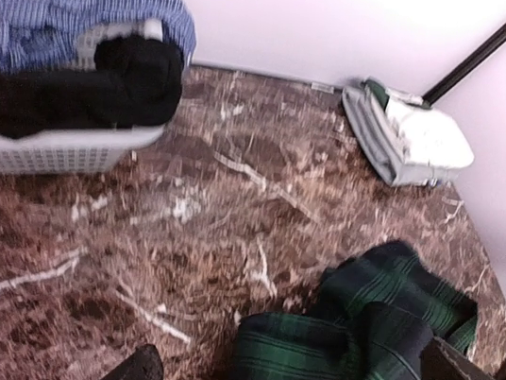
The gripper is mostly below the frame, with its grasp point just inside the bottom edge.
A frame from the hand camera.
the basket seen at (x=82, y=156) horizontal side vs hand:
Left
